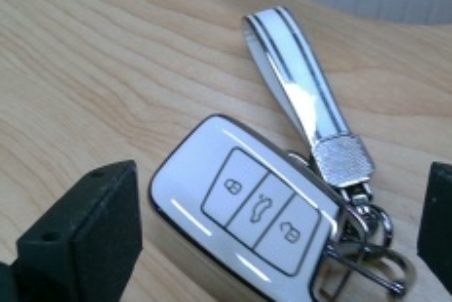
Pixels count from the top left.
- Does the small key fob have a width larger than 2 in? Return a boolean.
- false
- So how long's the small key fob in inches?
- 2.2 in
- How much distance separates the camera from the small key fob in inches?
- 4.7 in
